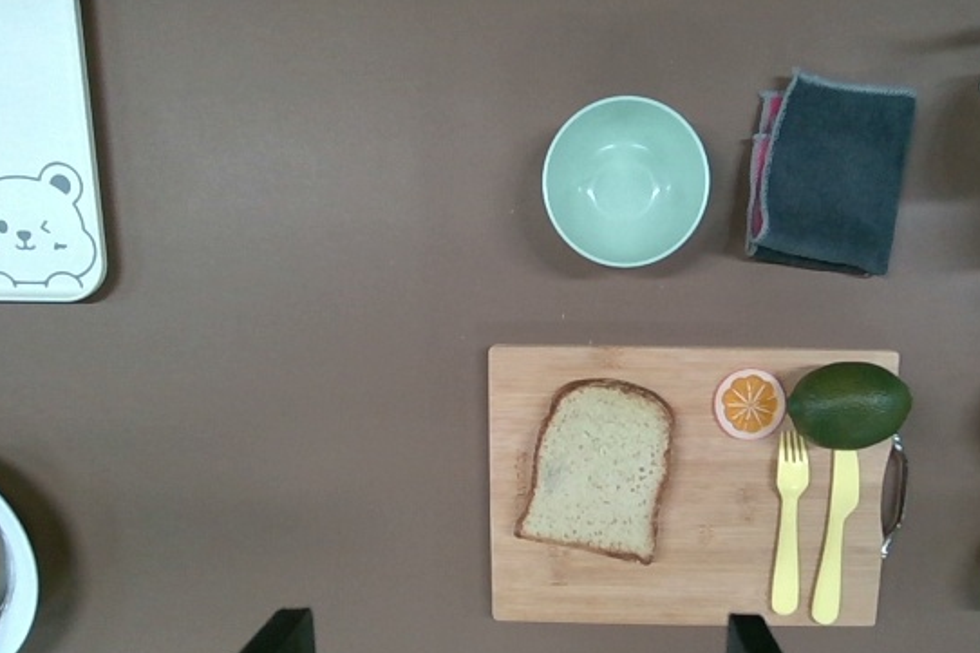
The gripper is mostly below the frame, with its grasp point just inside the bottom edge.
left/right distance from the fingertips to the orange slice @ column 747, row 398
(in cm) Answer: It comes to 15.5 centimeters to the right.
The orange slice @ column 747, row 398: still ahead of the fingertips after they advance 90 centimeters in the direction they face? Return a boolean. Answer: false
